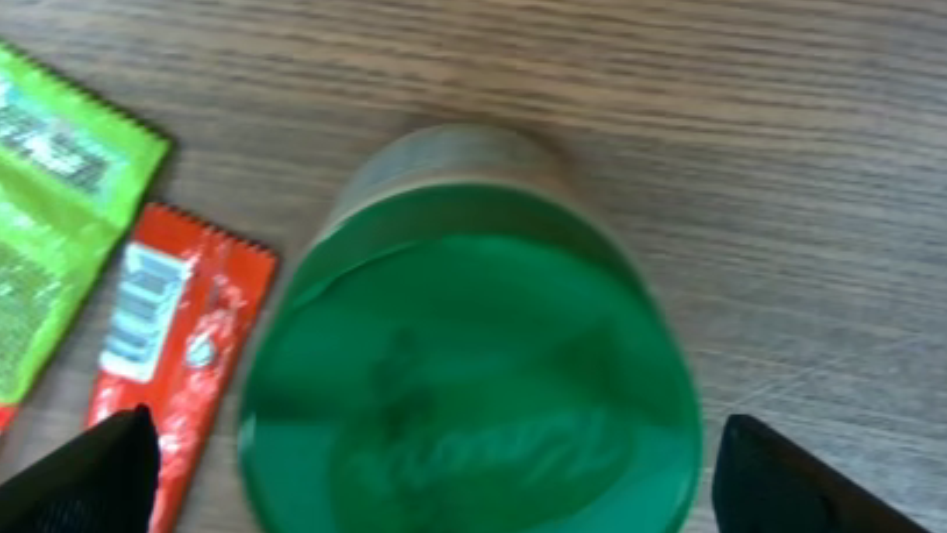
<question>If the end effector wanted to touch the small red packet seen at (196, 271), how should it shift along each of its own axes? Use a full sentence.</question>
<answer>Move the gripper 5.9 centimeters left, 2.8 centimeters down and 8.6 centimeters forward.</answer>
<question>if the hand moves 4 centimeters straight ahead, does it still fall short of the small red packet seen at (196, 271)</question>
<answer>yes</answer>
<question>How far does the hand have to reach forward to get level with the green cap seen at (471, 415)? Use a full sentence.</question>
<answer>The approach depth from the fingertips to the green cap seen at (471, 415) is about 0.8 centimeters.</answer>
